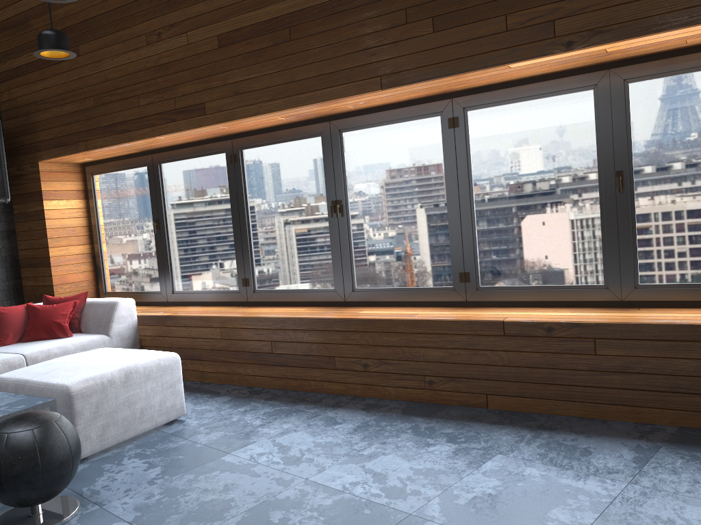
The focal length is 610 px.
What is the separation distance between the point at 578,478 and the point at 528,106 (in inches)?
87.2

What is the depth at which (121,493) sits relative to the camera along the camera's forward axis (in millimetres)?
2841

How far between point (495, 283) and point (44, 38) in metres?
2.97

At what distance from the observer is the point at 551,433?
3122 mm

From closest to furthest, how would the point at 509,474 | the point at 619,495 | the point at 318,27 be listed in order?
the point at 619,495
the point at 509,474
the point at 318,27

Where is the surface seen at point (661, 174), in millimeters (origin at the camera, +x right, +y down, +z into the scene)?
(1749, -487, 3412)

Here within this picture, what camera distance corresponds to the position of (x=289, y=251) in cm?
481

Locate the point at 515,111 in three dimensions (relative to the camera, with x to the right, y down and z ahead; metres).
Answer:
(1.03, -0.94, 3.79)

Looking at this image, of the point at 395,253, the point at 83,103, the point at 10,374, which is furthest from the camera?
the point at 83,103

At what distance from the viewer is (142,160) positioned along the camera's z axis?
5.54 m

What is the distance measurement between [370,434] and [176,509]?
1119 mm

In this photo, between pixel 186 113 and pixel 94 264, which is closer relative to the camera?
pixel 186 113

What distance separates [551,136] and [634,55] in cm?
62

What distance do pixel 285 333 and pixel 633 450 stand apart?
2.35 meters

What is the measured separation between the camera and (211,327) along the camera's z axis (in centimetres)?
469

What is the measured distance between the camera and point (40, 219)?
5.68 m

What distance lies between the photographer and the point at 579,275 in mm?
3696

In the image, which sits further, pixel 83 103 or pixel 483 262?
pixel 83 103

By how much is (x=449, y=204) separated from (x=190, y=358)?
2382 millimetres

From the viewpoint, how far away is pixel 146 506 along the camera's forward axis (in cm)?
267

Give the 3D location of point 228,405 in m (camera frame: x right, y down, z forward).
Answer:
(-0.82, 0.98, 4.12)

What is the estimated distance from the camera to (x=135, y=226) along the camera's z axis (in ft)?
18.8
